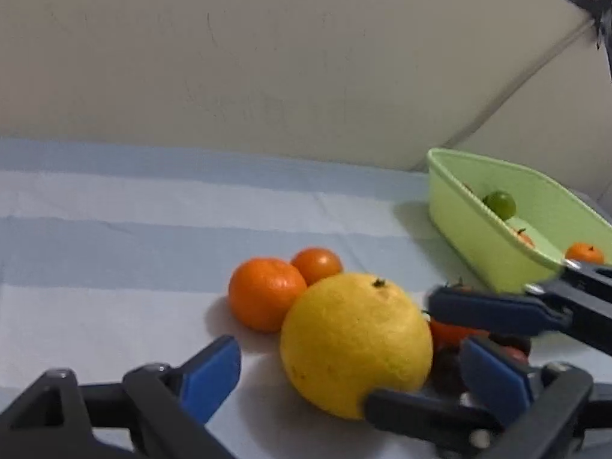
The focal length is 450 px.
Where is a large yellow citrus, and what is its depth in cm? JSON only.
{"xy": [354, 334], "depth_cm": 16.4}
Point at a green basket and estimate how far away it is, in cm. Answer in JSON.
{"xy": [554, 218], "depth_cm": 43.0}
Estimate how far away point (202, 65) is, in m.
0.32
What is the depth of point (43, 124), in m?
0.29
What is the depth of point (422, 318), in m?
0.18
